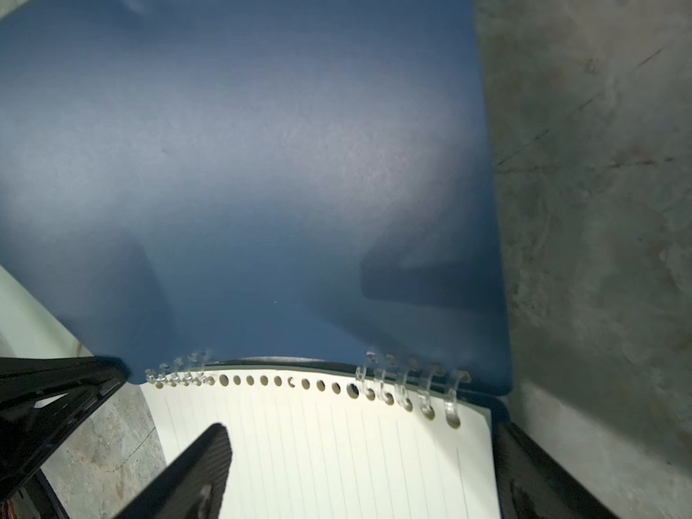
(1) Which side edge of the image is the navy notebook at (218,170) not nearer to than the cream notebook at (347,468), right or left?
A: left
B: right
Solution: B
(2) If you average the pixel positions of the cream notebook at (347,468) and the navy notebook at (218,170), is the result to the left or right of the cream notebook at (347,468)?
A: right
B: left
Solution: B
